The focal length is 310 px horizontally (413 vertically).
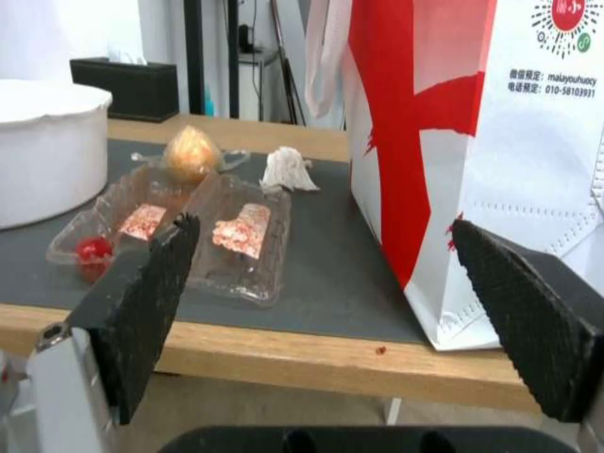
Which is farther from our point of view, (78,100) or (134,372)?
(78,100)

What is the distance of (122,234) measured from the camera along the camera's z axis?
0.333 m

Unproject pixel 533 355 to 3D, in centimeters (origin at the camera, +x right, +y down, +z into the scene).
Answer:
(6.4, 2.8, 8.4)

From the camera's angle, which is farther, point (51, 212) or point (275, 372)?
point (51, 212)

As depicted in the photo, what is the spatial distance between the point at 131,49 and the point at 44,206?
1.957 ft

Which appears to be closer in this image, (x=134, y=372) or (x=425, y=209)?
(x=134, y=372)

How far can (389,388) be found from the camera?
25.5 cm

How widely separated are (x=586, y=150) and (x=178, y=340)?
336 mm

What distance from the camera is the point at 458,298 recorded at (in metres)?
0.256

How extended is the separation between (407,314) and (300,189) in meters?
0.262

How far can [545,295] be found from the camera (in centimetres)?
7.9

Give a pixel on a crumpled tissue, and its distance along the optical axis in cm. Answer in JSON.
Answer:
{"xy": [286, 170], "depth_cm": 53.6}

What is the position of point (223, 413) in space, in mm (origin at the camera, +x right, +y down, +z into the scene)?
(-296, 530, 1133)

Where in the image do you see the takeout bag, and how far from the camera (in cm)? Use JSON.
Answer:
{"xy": [503, 144], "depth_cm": 22.1}

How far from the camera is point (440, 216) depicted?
242 millimetres

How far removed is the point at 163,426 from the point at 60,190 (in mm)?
942

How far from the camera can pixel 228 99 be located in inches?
64.88

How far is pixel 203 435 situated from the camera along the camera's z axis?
2.05 inches

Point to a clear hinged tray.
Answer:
(211, 267)

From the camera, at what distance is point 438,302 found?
260mm
